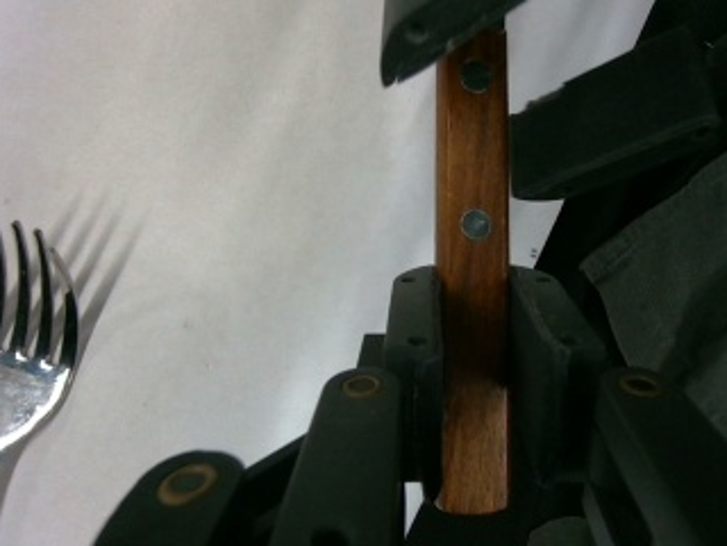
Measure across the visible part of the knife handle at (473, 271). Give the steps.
True span ≈ 1.3 cm
Edge pixels: (437, 271), (507, 271)
Span in the image = 507 − 437 = 70 px
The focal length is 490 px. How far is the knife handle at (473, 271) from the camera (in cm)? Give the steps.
Distance = focal length × true span ÷ span in the image = 490 × 1.3 ÷ 70 = 9.1 cm
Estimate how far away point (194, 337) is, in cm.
14.4
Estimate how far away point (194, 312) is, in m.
0.143
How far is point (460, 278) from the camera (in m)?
0.087
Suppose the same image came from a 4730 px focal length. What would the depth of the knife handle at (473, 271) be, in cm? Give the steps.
Distance = focal length × true span ÷ span in the image = 4730 × 1.3 ÷ 70 = 87.8 cm
